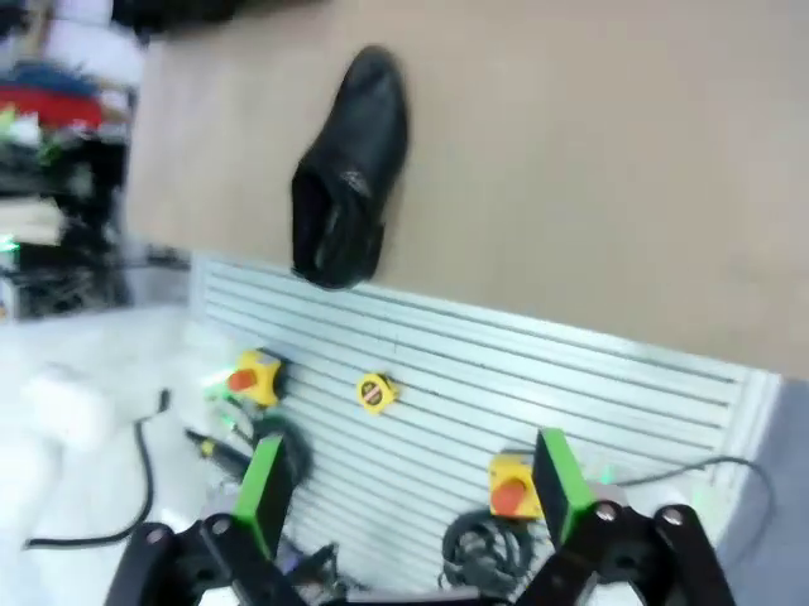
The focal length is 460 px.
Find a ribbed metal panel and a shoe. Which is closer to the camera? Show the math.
Ribbed metal panel: pixel (507, 380), depth ≈ 60.7 cm
Shoe: pixel (348, 172), depth ≈ 44.3 cm
Comparison: 44.3 < 60.7
Closer: shoe
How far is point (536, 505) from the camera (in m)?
0.531
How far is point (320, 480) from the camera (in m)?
0.814
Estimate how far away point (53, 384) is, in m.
0.561
